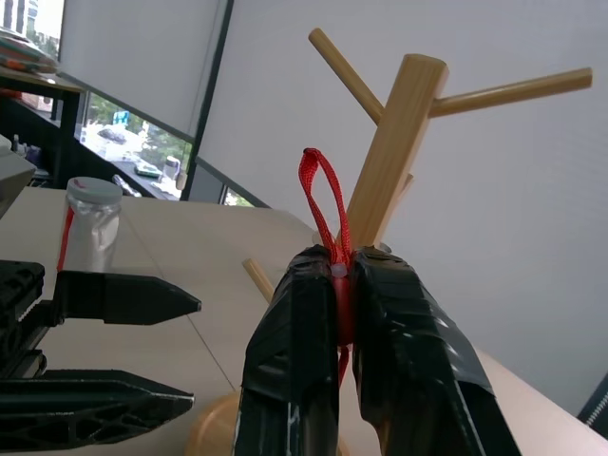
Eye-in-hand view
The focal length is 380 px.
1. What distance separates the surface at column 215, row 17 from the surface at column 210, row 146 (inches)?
Around 15.1 in.
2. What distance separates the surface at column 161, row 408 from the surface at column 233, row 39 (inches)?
Around 45.7 in.
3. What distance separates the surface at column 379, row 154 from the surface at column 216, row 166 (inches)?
Around 40.0 in.
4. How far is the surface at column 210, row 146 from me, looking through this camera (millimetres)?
Around 1166 mm.
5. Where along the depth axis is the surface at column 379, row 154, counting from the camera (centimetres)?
Roughly 18.3 cm from the viewpoint.
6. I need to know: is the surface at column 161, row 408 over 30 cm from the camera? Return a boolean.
false
